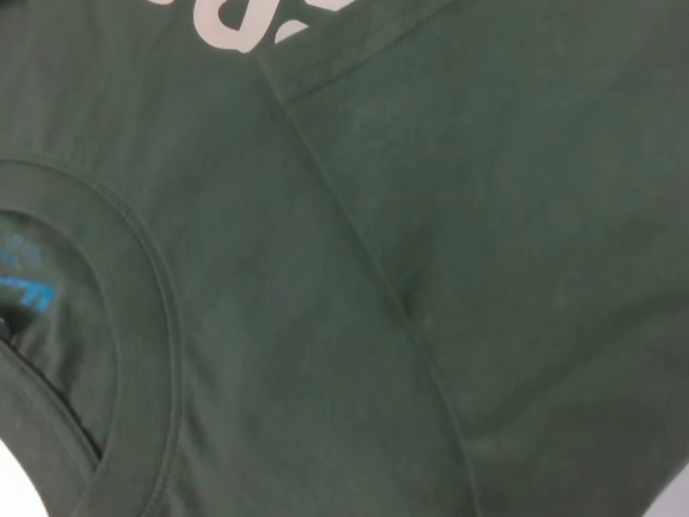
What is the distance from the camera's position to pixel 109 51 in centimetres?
28.2

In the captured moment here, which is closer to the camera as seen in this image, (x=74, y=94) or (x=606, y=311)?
(x=606, y=311)

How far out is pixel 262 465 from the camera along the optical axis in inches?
9.54

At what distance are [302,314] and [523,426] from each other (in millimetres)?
80

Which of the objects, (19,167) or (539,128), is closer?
(539,128)

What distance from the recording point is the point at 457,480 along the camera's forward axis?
8.81 inches

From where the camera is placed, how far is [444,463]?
22.5 centimetres

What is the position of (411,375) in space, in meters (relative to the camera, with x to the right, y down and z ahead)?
(0.021, 0.038, 0.232)

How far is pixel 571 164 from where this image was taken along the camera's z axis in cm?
22.7

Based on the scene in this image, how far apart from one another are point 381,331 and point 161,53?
0.135 metres

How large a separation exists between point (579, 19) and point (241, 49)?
0.383 ft

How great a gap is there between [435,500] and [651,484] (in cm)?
6.3

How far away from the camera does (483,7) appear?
24.1 cm

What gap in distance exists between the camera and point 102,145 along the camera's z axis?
27.8 cm

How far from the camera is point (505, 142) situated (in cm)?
23.3

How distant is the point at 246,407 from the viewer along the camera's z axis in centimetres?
24.7

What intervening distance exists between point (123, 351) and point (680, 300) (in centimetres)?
18.7

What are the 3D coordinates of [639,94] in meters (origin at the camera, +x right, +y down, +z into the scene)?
(0.090, -0.050, 0.224)

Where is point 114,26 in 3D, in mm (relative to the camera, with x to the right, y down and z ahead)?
(-89, -89, 283)

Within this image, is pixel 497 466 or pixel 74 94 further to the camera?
pixel 74 94

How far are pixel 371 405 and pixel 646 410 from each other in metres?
0.082
